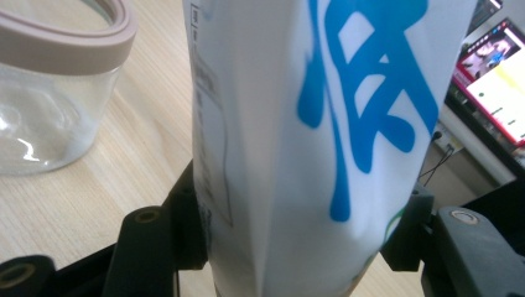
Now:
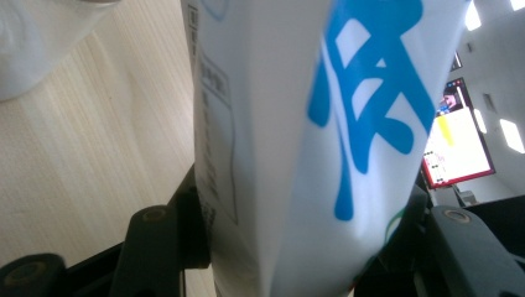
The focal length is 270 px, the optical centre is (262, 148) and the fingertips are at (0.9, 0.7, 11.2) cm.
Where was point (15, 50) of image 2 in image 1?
[74, 127]
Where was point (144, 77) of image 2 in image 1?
[167, 120]
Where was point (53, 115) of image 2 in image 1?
[106, 164]
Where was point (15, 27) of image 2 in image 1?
[71, 114]
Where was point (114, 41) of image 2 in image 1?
[138, 100]
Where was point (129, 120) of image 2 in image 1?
[162, 155]
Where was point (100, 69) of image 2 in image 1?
[132, 124]
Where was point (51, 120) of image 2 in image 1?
[105, 168]
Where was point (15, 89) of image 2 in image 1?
[78, 152]
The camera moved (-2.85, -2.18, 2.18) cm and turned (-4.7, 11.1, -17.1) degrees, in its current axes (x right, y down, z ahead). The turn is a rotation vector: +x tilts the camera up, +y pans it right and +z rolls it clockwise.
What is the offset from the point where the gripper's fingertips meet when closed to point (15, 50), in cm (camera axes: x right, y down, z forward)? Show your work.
In image 1: (74, 127)
Lens distortion: small
With the camera's turn undone = (74, 127) rotated by (4.7, -11.1, 17.1) degrees = (1, 25)
Shift in y = 25 - 50 = -25 px
Pixels from centre = 25 - 148 = -123 px
Depth = (focal length × move down - pixels from centre × move ahead) / shift = (270 × (-2.18) - (-123) × 2.18) / (-25) = (-588.6 - (-268.14)) / (-25) = -320.46 / (-25) = 12.8 cm
Right of the camera = (x - centre x) × depth / focal length = (15 - 262) × 12.8 / 270 = -11.7 cm
Down from the camera = (y - centre y) × depth / focal length = (50 - 148) × 12.8 / 270 = -4.6 cm
Offset = (right, down, depth) - fingertips = (-11.7, -4.6, 12.8) - (0.9, 0.7, 11.2) = (-12.6, -5.3, 1.6) cm
Is that point where the fingertips would close? no
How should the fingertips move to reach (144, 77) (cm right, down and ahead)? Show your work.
In image 1: (167, 120)
Lens distortion: small
With the camera's turn undone = (167, 120) rotated by (4.7, -11.1, 17.1) degrees = (119, 56)
Shift in x = 119 - 144 = -25 px
Pixels from centre = 119 - 262 = -143 px
Depth = (focal length × move right - pixels from centre × move ahead) / shift = (270 × (-2.85) - (-143) × 2.18) / (-25) = (-769.5 - (-311.74)) / (-25) = -457.76 / (-25) = 18.3 cm
Right of the camera = (x - centre x) × depth / focal length = (144 - 262) × 18.3 / 270 = -8.0 cm
Down from the camera = (y - centre y) × depth / focal length = (77 - 148) × 18.3 / 270 = -4.8 cm
Offset = (right, down, depth) - fingertips = (-8.0, -4.8, 18.3) - (0.9, 0.7, 11.2) = (-8.9, -5.5, 7.1) cm
Is that point where the fingertips would close? no
